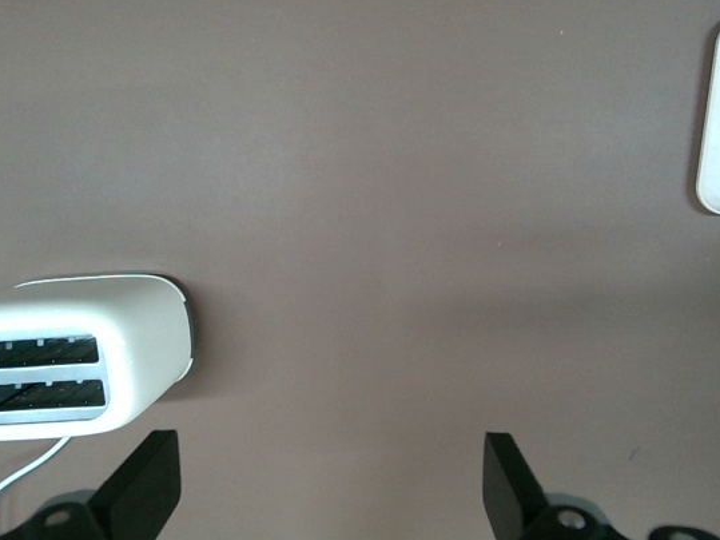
Tell me the distance from the viewpoint to the surface at 461,337. Use millimetres. Roughly is fine. Number only.
622
What is the distance between the camera and the surface at 110,27? Use millimetres. Roughly is fine. Number only.
580
Check: the surface at 703,185 nearer than 1000 mm to camera?
Yes.
